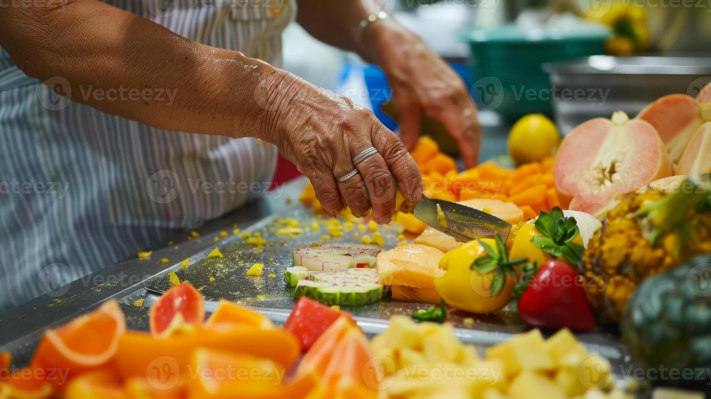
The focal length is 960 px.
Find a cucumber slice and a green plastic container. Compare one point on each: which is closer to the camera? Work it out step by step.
Cucumber slice: pixel (340, 293), depth: about 82.6 cm
Green plastic container: pixel (523, 65), depth: about 151.0 cm
Comparison: 82.6 < 151.0
Closer: cucumber slice
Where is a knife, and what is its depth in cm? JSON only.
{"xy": [460, 220], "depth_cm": 90.6}
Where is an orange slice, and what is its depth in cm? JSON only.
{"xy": [82, 341], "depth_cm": 69.3}
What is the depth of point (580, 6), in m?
2.001
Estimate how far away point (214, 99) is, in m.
0.870
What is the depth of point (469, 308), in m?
0.795
